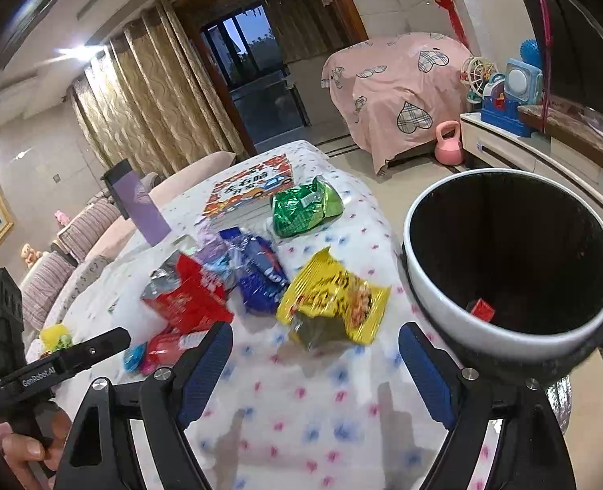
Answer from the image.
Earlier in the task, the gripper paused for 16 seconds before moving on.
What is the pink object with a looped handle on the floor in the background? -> It looks like a kettlebell.
Which is more close to camera, the red scrap seen at (483, 309) or the spot at (176, 254)? Format: JSON -> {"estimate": "spot at (176, 254)"}
Measure the spot at (307, 189) to the spot at (176, 254), straight line. Give it in centimeters. Format: JSON -> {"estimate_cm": 18.1}
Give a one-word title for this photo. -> Tidying
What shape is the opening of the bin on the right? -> The opening of the bin is round.
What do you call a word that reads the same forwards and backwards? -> A word that reads the same both ways is called a palindrome.
Looking at this photo, what's the depth of the yellow snack packet seen at (337, 299) in centimeters? Format: JSON -> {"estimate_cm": 13.8}
distance the yellow snack packet seen at (337, 299) and the red bag seen at (189, 295)
Give it in centimeters. Format: JSON -> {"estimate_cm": 11.8}
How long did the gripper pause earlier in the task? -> It paused for 16 seconds.
